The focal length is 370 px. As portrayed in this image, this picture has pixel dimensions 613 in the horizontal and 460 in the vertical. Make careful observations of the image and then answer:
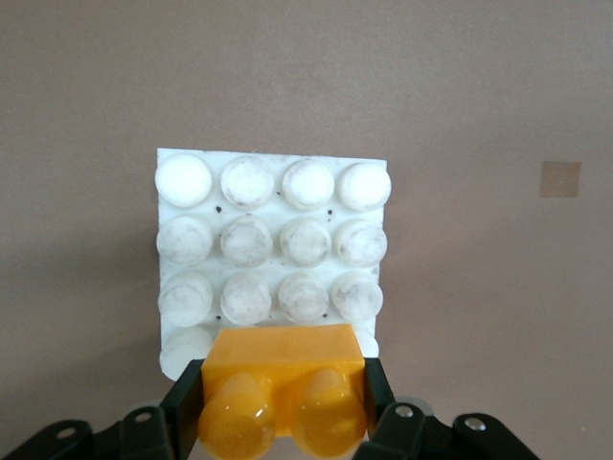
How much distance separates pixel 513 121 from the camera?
23.3cm

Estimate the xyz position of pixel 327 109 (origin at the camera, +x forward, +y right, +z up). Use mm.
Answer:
(212, 10, 71)

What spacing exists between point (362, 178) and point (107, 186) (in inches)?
5.38

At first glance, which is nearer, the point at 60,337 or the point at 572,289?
the point at 60,337

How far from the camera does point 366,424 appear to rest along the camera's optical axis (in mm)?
132

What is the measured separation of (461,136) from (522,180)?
53 millimetres

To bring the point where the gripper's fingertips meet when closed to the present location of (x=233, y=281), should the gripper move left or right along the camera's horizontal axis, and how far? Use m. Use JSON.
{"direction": "left", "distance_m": 0.030}

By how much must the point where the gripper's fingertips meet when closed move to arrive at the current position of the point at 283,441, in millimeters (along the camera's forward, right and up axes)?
(75, -7, -72)

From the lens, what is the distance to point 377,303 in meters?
0.209

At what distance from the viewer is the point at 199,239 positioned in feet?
0.628

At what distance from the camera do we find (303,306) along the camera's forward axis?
203 mm

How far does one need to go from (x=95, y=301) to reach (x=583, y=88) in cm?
32.7

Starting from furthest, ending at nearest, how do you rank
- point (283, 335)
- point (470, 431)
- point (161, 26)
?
point (161, 26) > point (283, 335) > point (470, 431)

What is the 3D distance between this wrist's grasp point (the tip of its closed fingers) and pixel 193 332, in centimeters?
6.2

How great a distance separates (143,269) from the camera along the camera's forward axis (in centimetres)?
20.8

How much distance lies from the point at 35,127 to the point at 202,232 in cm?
10.1

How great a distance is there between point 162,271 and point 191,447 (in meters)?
0.099

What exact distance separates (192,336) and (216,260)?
0.042 metres

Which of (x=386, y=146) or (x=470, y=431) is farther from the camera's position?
(x=386, y=146)

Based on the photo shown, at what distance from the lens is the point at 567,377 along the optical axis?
0.894 feet

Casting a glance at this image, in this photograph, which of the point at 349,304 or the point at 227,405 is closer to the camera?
the point at 227,405

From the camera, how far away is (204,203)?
197 millimetres

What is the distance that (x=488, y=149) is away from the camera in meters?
0.233

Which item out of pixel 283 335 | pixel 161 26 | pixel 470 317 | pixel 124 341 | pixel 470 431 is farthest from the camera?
pixel 470 317

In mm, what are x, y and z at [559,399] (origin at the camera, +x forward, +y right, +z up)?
(274, 187, -123)

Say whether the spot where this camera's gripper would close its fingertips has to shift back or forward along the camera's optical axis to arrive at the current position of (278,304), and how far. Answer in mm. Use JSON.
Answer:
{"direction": "forward", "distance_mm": 44}

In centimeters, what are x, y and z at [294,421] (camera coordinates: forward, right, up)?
(12.9, -0.5, -6.5)
